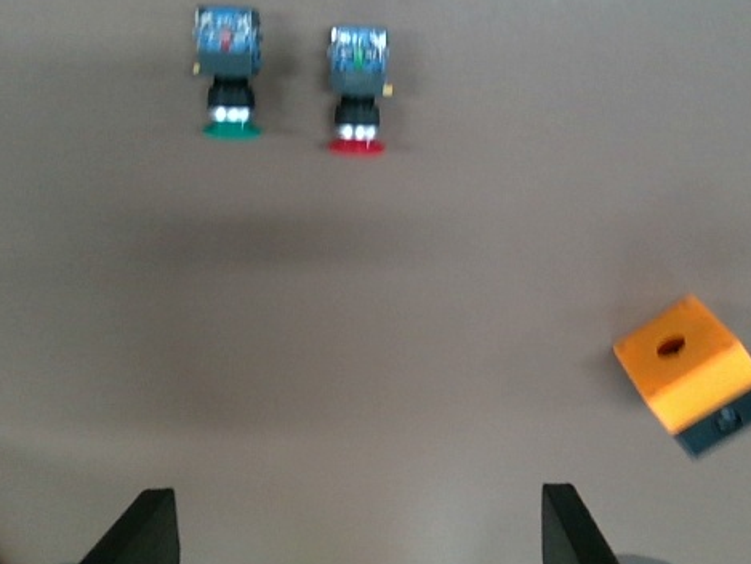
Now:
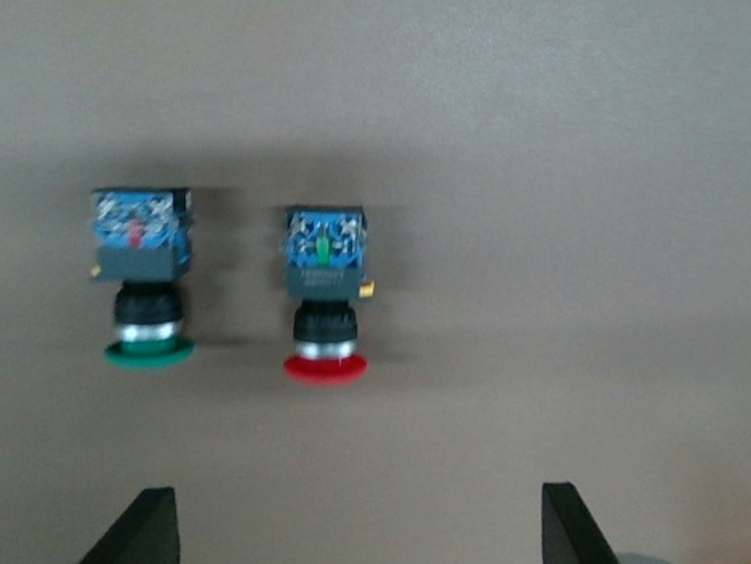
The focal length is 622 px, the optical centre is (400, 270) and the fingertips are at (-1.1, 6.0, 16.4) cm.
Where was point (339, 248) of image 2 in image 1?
[369, 58]
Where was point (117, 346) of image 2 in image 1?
[210, 126]
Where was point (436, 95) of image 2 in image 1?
out of view
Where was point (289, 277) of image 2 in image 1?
[333, 78]
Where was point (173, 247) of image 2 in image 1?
[252, 52]
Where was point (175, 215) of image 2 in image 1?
[254, 28]
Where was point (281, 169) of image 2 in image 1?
out of view
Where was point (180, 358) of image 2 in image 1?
[252, 136]
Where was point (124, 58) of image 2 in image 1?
out of view
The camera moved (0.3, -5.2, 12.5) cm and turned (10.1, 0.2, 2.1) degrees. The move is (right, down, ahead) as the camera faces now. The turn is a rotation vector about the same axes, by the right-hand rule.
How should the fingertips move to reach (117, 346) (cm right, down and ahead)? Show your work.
Match in image 1: (210, 126)
Lens distortion: small
With the camera's turn undone = (210, 126) rotated by (-10.1, -0.2, -2.1) degrees = (209, 245)
Shift in y = 245 − 346 = -101 px
Pixels from centre = 245 − 270 = -25 px
Depth = (focal length × move down − pixels from centre × move ahead) ÷ shift = (622 × (-5.2) − (-25) × 12.5) ÷ (-101) = (-3234.4 − (-312.5)) ÷ (-101) = -2921.9 ÷ (-101) = 28.9 cm
Right of the camera ≈ -13.3 cm
Down from the camera ≈ 3.6 cm
Offset = (right, down, depth) − fingertips = (-13.3, 3.6, 28.9) − (-1.1, 6.0, 16.4) = (-12.2, -2.4, 12.5) cm
Would the fingertips close on that exact spot? no
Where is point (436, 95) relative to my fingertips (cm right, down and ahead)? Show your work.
Match in image 1: out of view, so can't triangulate
Depth by eye ≈ 28.0 cm
Right of the camera = (x − centre x) × depth ÷ focal length = (436 − 400) × 28.0 ÷ 622 = 1.6 cm
Down from the camera = (y − centre y) × depth ÷ focal length = (95 − 270) × 28.0 ÷ 622 = -7.9 cm
Offset = (right, down, depth) − fingertips = (1.6, -7.9, 28.0) − (-1.1, 6.0, 16.4) = (2.7, -13.9, 11.6) cm
Would the fingertips close on that exact spot? no
